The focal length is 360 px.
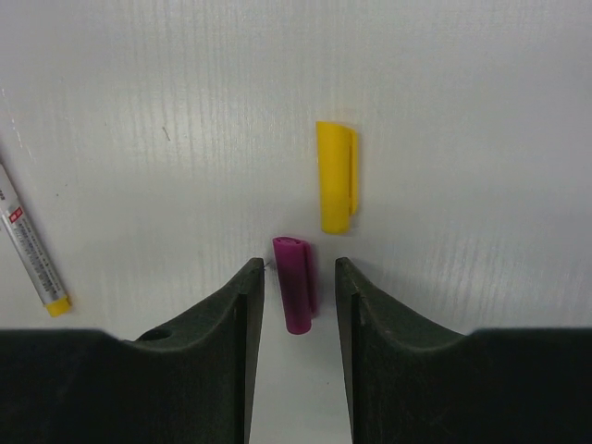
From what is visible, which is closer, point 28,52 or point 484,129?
point 484,129

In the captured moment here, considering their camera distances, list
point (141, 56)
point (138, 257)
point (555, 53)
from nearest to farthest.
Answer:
1. point (555, 53)
2. point (141, 56)
3. point (138, 257)

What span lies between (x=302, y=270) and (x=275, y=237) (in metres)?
0.018

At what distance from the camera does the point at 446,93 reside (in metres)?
0.126

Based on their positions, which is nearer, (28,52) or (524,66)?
(524,66)

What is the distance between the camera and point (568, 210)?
12.9 cm

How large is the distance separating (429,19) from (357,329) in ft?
0.339

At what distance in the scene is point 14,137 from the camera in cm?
16.1

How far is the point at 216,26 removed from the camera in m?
0.133

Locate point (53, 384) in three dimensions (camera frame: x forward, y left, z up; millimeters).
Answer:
(32, 22, -14)

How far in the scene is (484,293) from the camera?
142 millimetres

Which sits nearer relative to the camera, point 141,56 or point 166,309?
point 141,56

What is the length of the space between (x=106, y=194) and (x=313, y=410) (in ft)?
0.451

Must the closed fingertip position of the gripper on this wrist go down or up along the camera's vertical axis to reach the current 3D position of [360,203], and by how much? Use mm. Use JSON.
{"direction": "up", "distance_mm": 25}

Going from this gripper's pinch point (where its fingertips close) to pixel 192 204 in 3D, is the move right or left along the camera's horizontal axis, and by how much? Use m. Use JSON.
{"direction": "left", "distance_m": 0.045}

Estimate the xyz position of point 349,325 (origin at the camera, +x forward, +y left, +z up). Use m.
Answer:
(0.109, -0.014, -0.030)

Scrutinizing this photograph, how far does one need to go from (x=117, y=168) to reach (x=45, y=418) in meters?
0.144

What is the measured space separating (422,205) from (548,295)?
6.0cm

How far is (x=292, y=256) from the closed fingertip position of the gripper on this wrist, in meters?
0.008

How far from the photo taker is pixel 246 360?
0.104 m

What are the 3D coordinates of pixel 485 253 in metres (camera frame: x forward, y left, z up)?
(0.138, -0.070, -0.010)

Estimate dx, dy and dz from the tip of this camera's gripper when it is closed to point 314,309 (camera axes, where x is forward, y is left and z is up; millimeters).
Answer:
(6, -7, -19)

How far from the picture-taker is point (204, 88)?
0.140m

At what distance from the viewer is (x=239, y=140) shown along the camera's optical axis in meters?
0.143

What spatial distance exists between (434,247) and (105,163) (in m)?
0.142

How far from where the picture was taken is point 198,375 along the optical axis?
60 millimetres

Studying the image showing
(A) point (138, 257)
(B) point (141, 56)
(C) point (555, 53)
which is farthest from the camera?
(A) point (138, 257)
